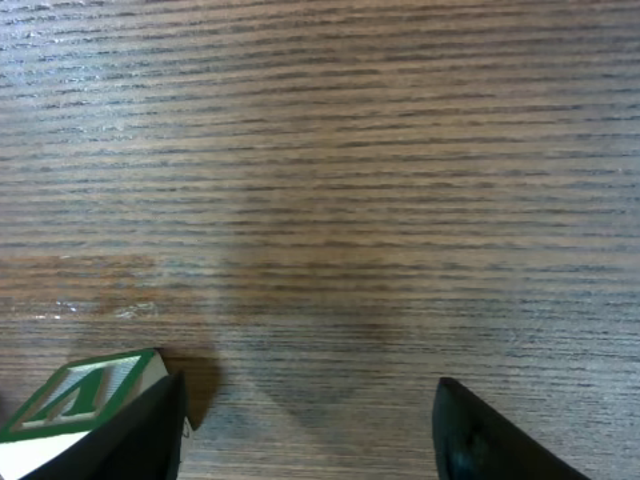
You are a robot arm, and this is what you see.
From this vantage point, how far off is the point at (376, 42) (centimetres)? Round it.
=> 9 centimeters
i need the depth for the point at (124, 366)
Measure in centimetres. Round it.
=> 11 centimeters
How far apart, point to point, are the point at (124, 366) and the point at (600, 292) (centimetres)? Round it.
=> 12 centimeters
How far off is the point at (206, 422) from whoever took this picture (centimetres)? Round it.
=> 12 centimeters
